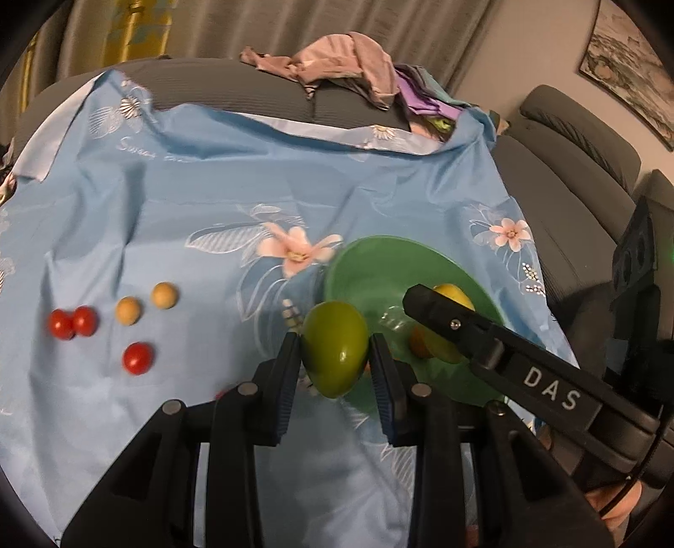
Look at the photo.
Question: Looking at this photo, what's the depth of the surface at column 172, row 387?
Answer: Roughly 6.7 inches.

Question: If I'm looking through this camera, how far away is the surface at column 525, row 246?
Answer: About 19.8 inches from the camera.

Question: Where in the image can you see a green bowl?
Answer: column 370, row 270

